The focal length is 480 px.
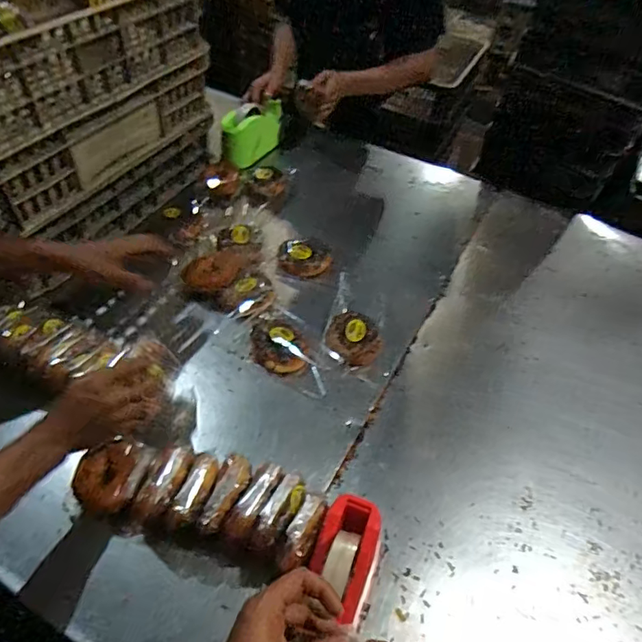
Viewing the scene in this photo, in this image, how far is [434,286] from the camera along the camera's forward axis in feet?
3.15

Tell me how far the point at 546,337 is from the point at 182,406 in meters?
0.65

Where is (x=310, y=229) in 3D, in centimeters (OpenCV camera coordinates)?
(-2.3, -19.8, 104.1)

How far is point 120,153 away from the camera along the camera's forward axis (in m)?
0.90

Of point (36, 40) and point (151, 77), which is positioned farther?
point (151, 77)

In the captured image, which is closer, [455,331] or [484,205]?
[455,331]

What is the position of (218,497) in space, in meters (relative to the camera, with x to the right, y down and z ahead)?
(-0.121, 0.208, 0.567)

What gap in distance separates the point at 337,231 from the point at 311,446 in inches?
19.77

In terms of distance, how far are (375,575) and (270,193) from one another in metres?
0.80

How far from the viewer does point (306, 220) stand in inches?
41.81

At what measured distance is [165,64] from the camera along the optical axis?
915 millimetres

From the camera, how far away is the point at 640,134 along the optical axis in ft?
4.26

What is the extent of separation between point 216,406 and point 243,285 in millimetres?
229

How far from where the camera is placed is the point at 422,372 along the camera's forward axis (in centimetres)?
81.8

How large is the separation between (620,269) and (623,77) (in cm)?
60.7

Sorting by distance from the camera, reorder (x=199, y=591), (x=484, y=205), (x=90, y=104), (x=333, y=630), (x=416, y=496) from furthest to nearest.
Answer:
(x=484, y=205) → (x=90, y=104) → (x=416, y=496) → (x=199, y=591) → (x=333, y=630)

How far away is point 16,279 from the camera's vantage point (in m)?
0.82

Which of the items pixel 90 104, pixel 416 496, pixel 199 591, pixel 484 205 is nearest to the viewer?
pixel 199 591

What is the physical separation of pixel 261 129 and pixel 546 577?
42.50 inches

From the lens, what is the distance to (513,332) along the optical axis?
34.90 inches

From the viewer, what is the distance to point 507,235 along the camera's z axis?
3.551 ft

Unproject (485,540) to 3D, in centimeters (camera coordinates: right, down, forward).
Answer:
(21.7, 29.1, 63.7)

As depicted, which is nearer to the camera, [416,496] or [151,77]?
[416,496]
